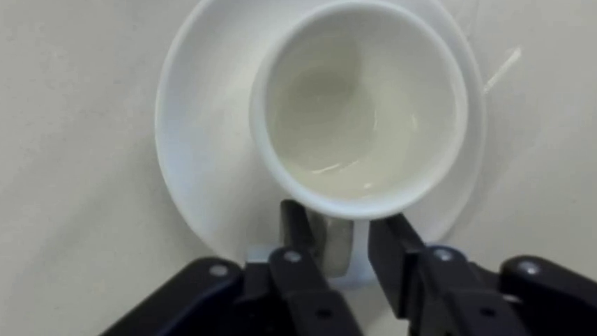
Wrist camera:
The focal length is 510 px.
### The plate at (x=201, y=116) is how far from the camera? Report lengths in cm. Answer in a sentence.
The depth of the plate at (x=201, y=116) is 17.9 cm.

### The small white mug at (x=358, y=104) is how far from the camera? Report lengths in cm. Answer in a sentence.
The depth of the small white mug at (x=358, y=104) is 19.3 cm.

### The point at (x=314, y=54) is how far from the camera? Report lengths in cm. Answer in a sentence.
The depth of the point at (x=314, y=54) is 17.6 cm.

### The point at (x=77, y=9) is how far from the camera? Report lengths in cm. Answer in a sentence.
The depth of the point at (x=77, y=9) is 18.2 cm.

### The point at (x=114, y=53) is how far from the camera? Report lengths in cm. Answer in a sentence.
The depth of the point at (x=114, y=53) is 18.5 cm.

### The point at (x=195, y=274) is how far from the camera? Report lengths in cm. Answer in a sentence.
The depth of the point at (x=195, y=274) is 11.6 cm.

